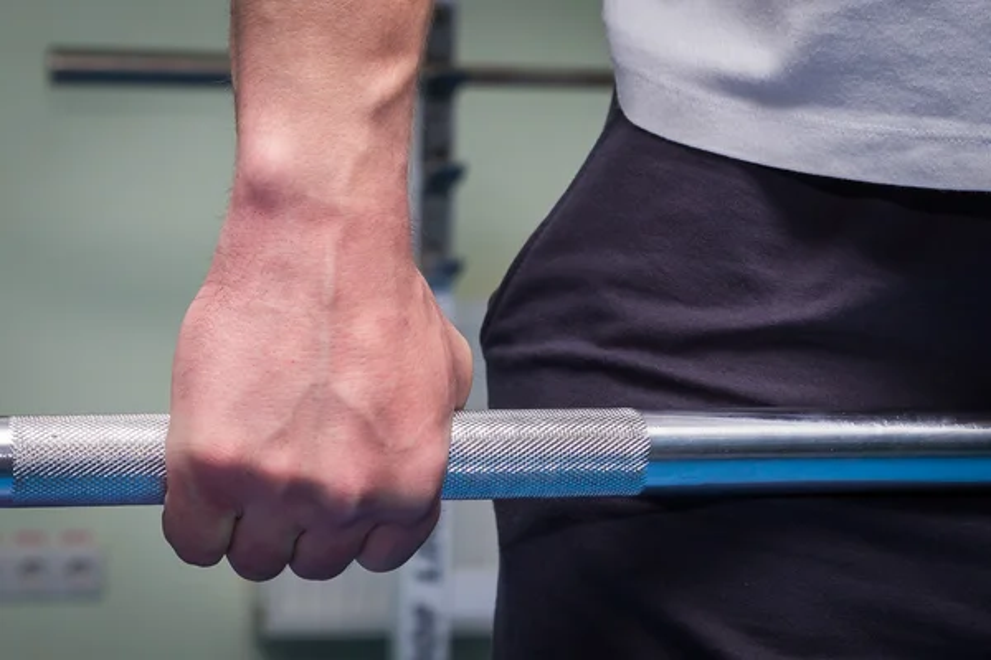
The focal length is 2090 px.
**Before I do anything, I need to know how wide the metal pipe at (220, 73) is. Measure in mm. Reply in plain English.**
The estimated width of the metal pipe at (220, 73) is 29 millimetres.

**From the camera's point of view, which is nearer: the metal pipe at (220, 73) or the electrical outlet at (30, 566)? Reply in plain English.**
Comparing how far the metal pipe at (220, 73) and the electrical outlet at (30, 566) are from the camera, the nearer is the metal pipe.

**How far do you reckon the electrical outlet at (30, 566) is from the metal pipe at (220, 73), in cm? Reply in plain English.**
The Euclidean distance from the electrical outlet at (30, 566) to the metal pipe at (220, 73) measures 85.4 centimetres.

